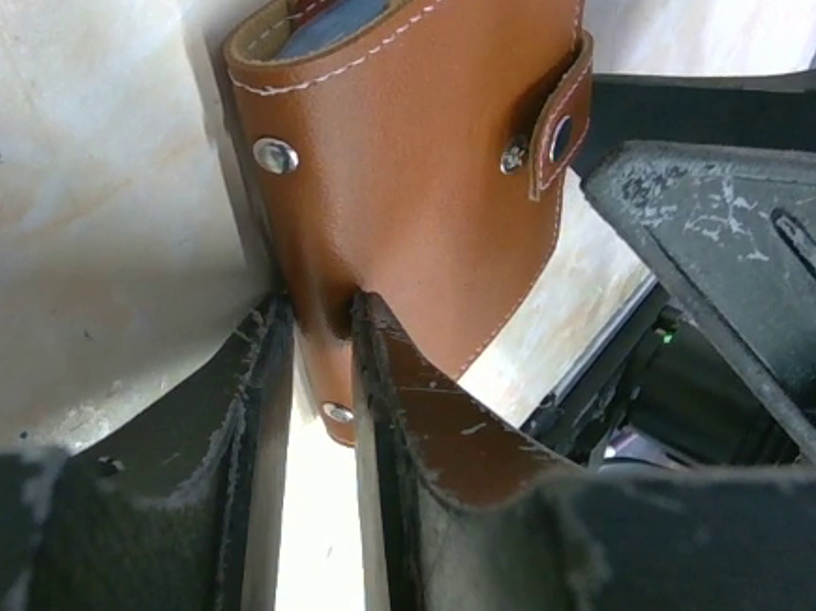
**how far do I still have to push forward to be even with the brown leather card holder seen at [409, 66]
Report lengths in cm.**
1.3

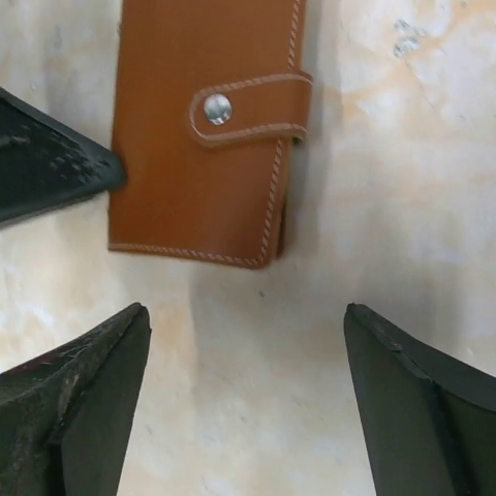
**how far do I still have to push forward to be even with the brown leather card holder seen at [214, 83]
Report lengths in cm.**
6.2

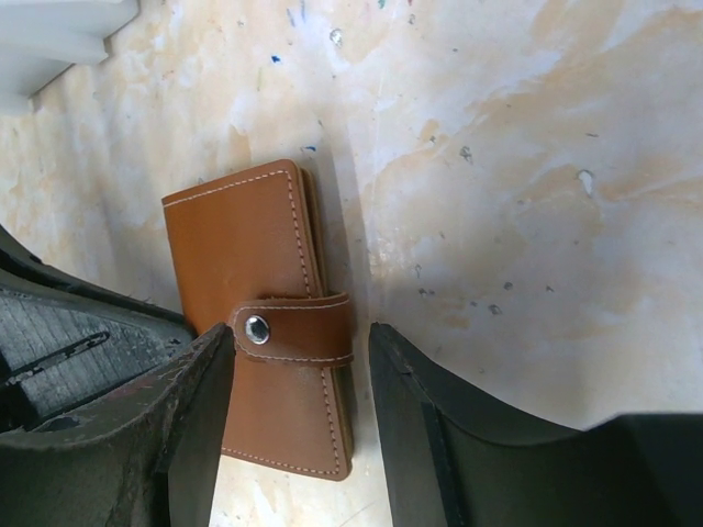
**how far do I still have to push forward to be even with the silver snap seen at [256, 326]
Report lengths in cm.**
0.8

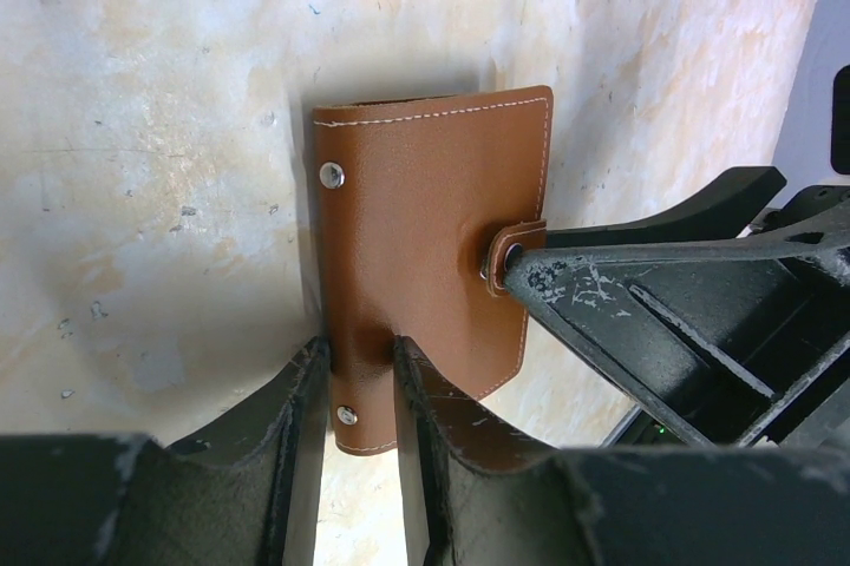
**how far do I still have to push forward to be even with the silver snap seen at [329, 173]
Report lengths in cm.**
2.2

